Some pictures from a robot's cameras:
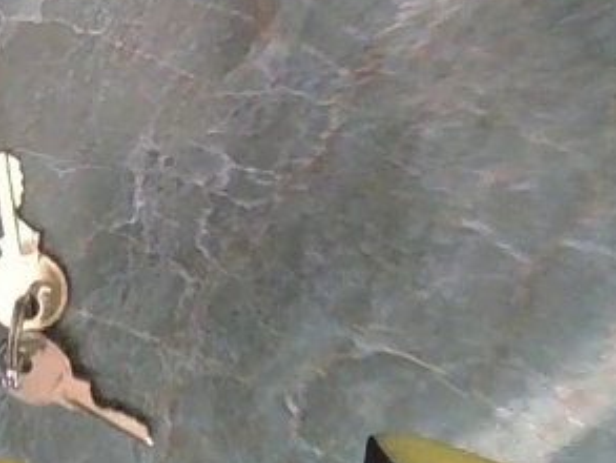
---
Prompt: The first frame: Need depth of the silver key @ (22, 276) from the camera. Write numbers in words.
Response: Fourteen centimetres

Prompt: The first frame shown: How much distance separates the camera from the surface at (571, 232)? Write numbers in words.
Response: Fourteen centimetres

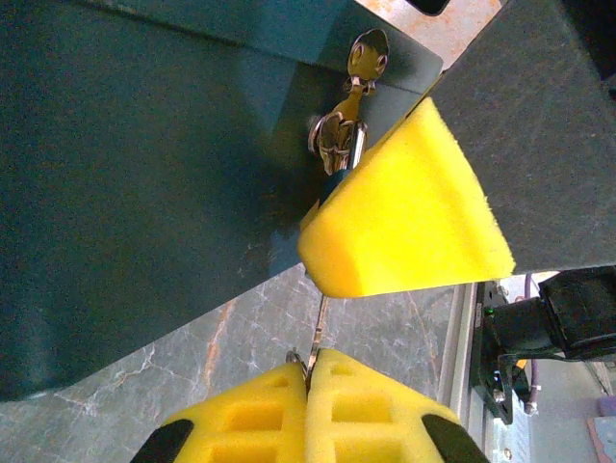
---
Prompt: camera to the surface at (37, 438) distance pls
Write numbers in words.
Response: Thirteen centimetres

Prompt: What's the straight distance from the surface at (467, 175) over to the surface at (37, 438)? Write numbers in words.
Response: Fifteen centimetres

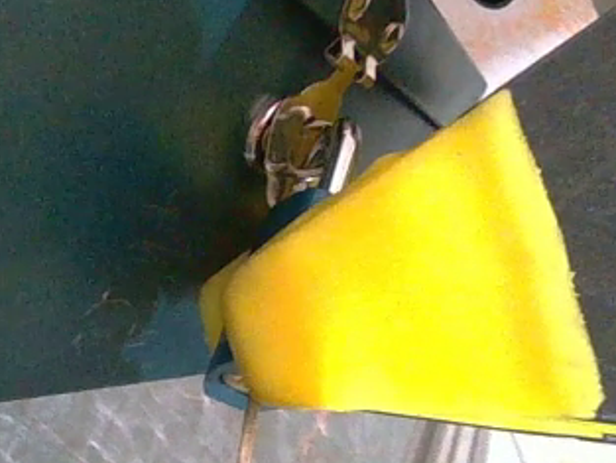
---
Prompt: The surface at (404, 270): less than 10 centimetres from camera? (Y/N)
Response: Y

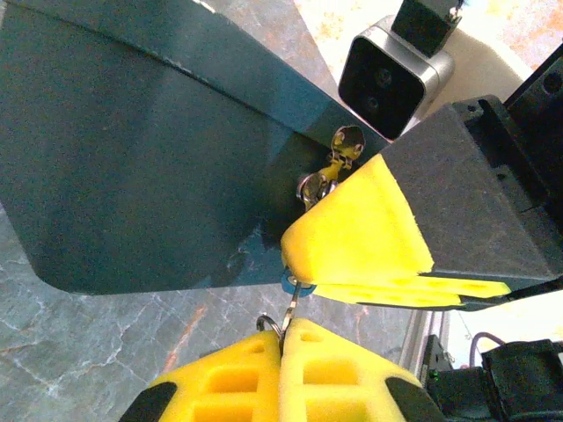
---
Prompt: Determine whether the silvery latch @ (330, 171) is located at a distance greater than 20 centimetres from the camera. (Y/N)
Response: N

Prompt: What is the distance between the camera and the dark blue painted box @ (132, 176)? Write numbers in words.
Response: Eight centimetres

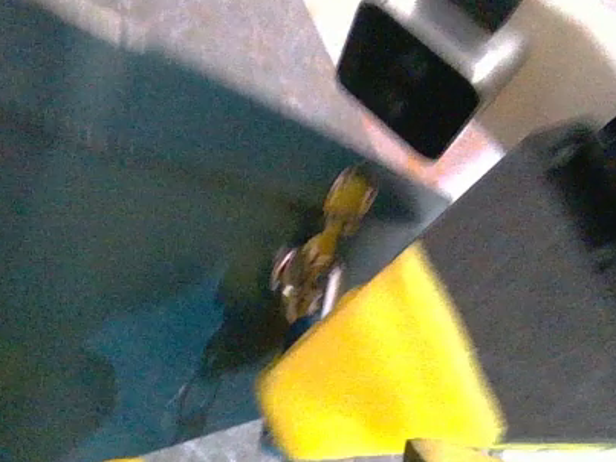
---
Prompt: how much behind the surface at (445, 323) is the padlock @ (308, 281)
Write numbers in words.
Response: Three centimetres

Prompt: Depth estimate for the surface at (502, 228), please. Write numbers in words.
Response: Twelve centimetres

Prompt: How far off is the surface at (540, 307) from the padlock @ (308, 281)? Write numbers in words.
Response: Five centimetres

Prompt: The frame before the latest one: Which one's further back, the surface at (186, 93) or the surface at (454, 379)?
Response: The surface at (454, 379)

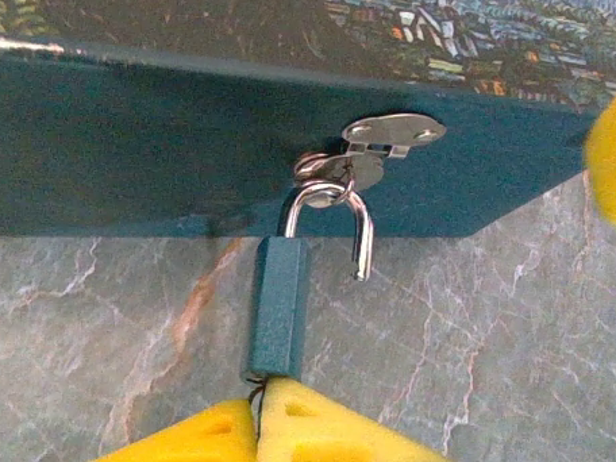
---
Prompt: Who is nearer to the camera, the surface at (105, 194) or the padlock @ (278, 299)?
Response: The padlock @ (278, 299)

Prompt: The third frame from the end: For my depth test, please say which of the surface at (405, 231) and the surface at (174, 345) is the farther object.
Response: The surface at (174, 345)

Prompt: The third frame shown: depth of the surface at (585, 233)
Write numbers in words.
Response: Nine centimetres

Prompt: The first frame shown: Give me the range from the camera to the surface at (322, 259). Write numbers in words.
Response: Fourteen centimetres

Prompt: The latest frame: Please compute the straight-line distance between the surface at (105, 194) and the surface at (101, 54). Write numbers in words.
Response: Five centimetres

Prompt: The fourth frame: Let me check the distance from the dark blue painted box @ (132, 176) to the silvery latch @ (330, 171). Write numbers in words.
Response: Eight centimetres

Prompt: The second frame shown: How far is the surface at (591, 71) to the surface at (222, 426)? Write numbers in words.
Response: Eight centimetres

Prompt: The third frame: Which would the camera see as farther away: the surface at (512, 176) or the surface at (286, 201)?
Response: The surface at (286, 201)

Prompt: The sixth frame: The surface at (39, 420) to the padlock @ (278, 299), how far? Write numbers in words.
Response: Seven centimetres

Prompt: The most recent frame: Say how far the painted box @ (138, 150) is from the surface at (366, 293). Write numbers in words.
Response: Nine centimetres

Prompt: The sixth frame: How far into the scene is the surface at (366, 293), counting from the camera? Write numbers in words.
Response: Seventeen centimetres

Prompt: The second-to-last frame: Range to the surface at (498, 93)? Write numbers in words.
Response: Seventeen centimetres

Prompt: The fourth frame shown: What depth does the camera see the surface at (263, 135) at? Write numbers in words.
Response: Ten centimetres

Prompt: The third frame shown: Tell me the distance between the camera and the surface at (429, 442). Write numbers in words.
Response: Fifty-four centimetres

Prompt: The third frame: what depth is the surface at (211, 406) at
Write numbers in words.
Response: Thirty centimetres

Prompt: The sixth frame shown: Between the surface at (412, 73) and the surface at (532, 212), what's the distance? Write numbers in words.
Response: Fourteen centimetres

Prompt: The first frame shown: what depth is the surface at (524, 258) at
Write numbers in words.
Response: Fourteen centimetres

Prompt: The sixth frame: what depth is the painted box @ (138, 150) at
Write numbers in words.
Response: Ten centimetres

